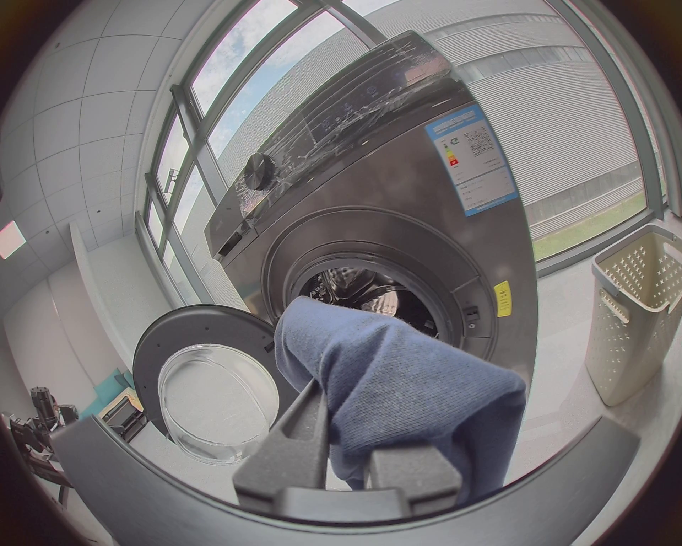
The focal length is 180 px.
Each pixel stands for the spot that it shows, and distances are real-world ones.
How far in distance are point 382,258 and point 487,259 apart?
0.136m

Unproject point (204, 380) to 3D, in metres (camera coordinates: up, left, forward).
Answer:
(-0.231, 0.292, 0.302)

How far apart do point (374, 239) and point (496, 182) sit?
0.538 feet

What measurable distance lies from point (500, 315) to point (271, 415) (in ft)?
1.675

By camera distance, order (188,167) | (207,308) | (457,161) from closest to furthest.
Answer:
(457,161), (207,308), (188,167)

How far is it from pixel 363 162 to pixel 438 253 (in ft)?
0.474

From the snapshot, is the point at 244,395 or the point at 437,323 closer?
the point at 437,323

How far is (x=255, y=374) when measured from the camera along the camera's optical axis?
358 millimetres

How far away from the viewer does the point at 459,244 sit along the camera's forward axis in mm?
195

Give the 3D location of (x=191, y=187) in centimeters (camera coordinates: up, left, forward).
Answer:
(88.8, 156.5, 149.5)

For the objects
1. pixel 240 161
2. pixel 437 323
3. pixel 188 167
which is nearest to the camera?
pixel 437 323

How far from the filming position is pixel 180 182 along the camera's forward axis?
152.4cm

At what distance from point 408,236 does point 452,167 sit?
3.76 inches

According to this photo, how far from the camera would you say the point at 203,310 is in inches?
13.28

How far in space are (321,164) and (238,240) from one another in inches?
9.69

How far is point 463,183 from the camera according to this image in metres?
0.164

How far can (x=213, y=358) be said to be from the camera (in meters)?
0.325

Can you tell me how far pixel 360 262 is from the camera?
0.263m

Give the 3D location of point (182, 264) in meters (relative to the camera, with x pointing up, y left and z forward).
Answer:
(0.108, 2.134, 2.005)

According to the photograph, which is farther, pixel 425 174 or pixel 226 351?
pixel 226 351

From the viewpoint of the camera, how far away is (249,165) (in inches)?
9.86

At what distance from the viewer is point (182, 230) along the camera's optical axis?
192.6cm

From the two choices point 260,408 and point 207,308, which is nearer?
point 260,408
